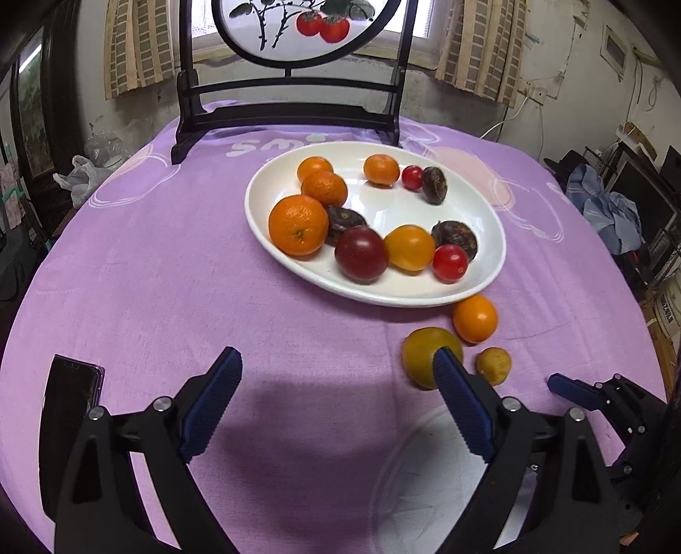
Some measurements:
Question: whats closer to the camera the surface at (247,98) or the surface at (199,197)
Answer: surface at (199,197)

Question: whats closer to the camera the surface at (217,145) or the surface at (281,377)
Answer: surface at (281,377)

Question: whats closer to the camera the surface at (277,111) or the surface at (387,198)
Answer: surface at (387,198)

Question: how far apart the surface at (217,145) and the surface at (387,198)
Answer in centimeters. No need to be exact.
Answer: 29

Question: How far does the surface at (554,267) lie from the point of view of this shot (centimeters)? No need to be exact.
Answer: 24

